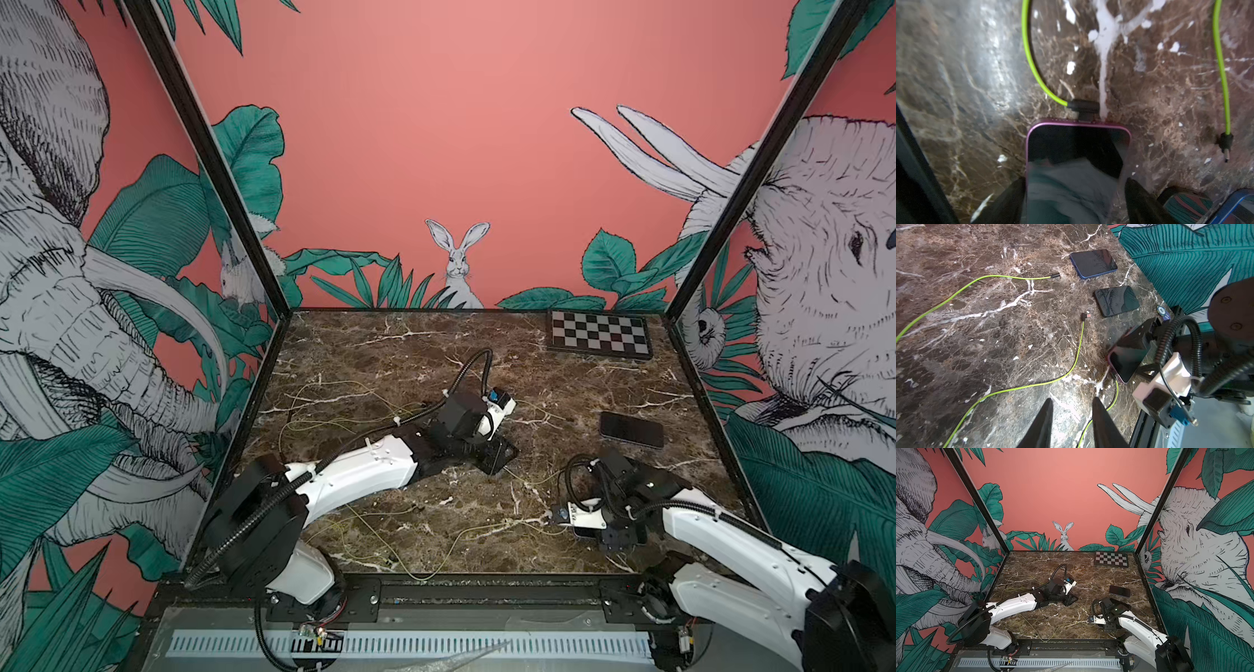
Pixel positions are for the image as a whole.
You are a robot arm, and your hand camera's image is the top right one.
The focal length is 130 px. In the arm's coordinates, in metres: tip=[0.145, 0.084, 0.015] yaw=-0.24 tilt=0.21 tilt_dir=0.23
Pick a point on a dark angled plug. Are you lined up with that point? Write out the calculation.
Dark angled plug: pixel (1083, 108)
Where the gripper would land: (1074, 186)
Offset right in the image ≈ 0.006 m
Offset up in the image ≈ 0.057 m
Image right, in the arm's axes = (cos(yaw), sin(yaw)) = (cos(-0.24), sin(-0.24)) = (0.971, -0.238)
Image up, in the arm's axes = (-sin(yaw), cos(yaw)) = (0.238, 0.971)
Move = offset right × image right + offset up × image up = 0.006 × (0.971, -0.238) + 0.057 × (0.238, 0.971) = (0.019, 0.054) m
Target = tip + move = (0.145, 0.084) + (0.019, 0.054) = (0.164, 0.138) m
Distance to move = √(0.019² + 0.054²) = 0.057 m
Lined up (within 0.02 m)? 0.057 ≥ 0.02, so no
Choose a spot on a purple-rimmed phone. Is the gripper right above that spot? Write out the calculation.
Purple-rimmed phone: pixel (1076, 143)
Where the gripper would land: (1074, 186)
Offset right in the image ≈ 0.002 m
Offset up in the image ≈ 0.035 m
Image right, in the arm's axes = (cos(yaw), sin(yaw)) = (cos(-0.24), sin(-0.24)) = (0.971, -0.238)
Image up, in the arm's axes = (-sin(yaw), cos(yaw)) = (0.238, 0.971)
Move = offset right × image right + offset up × image up = 0.002 × (0.971, -0.238) + 0.035 × (0.238, 0.971) = (0.010, 0.034) m
Target = tip + move = (0.145, 0.084) + (0.010, 0.034) = (0.155, 0.118) m
Distance to move = √(0.010² + 0.034²) = 0.035 m
Lined up (within 0.02 m)? 0.035 ≥ 0.02, so no
